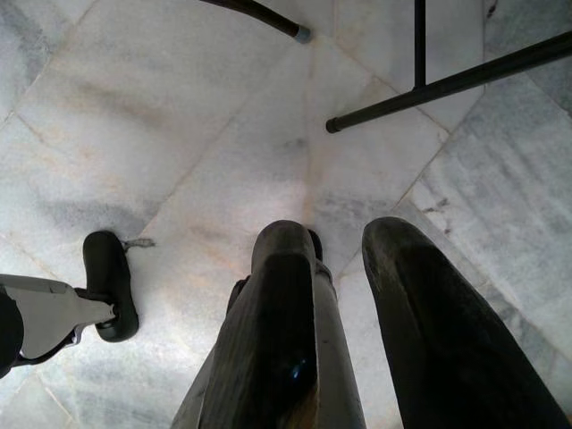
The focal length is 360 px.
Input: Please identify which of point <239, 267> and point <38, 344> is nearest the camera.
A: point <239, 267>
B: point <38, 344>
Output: B
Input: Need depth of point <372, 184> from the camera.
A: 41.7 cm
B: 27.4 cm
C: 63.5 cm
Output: C
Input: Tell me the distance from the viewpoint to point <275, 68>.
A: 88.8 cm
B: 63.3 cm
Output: B
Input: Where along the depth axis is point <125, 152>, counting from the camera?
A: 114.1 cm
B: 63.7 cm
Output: B
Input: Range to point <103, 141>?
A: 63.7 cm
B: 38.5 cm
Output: A
